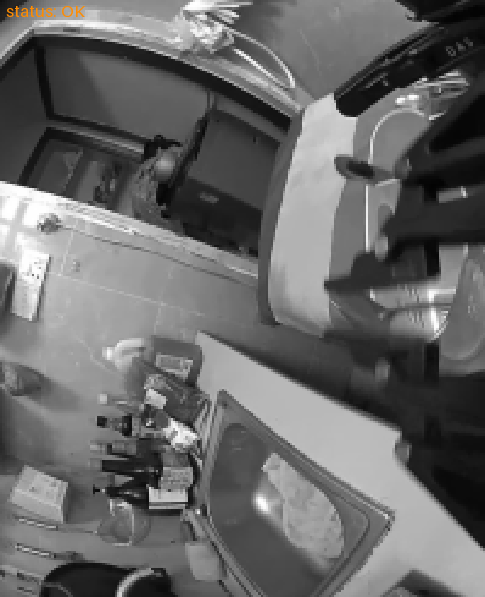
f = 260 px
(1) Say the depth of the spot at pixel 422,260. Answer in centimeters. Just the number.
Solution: 6.2
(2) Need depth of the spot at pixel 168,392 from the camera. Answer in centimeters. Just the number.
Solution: 56.7
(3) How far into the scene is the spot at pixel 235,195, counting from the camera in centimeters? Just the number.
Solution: 116.0
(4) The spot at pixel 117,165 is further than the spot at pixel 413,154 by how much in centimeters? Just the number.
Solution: 166.5
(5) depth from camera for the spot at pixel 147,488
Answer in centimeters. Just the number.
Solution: 47.6
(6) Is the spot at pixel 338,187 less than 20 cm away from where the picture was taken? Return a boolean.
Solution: false
